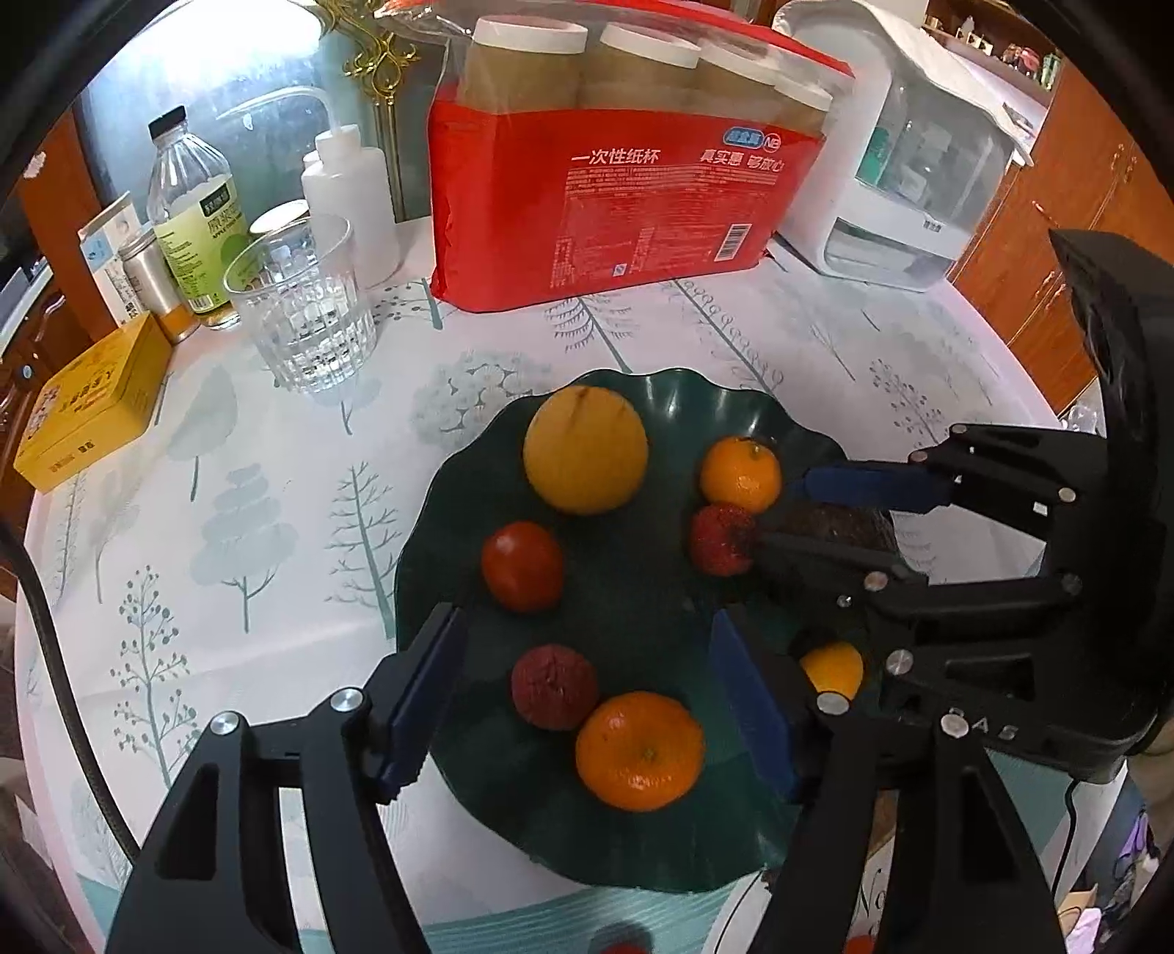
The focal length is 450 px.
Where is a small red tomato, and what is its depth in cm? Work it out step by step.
Position in the image: (519, 558)
Edges: (522, 521), (522, 612)
Size in pixels = 612 - 521 = 91 px
Real size: about 3.6 cm
Distance from the camera = focal length * real size / size in pixels = 450 * 3.6 / 91 = 17.8 cm
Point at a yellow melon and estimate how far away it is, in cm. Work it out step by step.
Position in the image: (585, 452)
Edges: (585, 386), (585, 514)
Size in pixels = 514 - 386 = 128 px
Real size: about 5.2 cm
Distance from the camera = focal length * real size / size in pixels = 450 * 5.2 / 128 = 18.3 cm
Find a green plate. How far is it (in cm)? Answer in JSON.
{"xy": [633, 604], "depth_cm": 19.1}
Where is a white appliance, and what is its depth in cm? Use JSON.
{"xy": [890, 203], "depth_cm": 26.2}
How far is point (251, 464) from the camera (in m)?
0.21
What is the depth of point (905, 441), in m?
0.27
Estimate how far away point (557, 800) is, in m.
0.14
